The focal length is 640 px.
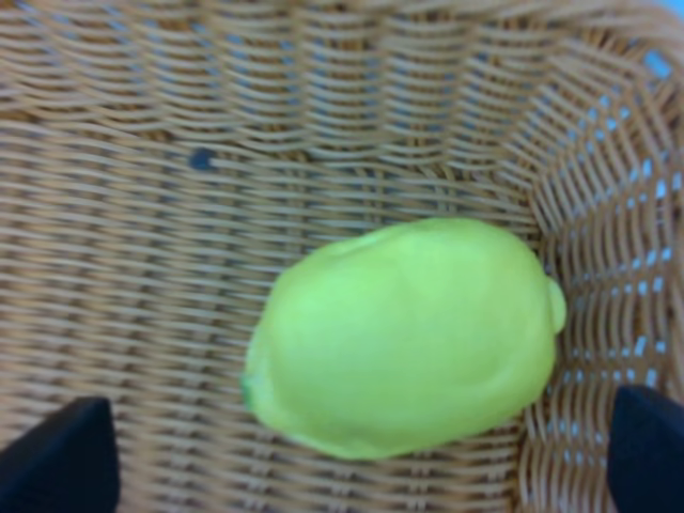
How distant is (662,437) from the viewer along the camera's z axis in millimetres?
102

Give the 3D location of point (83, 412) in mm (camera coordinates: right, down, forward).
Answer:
(-43, 25, 107)

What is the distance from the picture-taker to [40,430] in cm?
10.1

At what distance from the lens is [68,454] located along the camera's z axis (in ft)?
0.329

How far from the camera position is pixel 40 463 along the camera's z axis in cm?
9.2

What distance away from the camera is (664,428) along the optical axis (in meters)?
0.101

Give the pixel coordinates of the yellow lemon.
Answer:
(406, 337)

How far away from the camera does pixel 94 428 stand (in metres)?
0.109

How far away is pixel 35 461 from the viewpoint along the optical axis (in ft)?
0.302

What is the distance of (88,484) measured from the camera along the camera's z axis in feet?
0.351
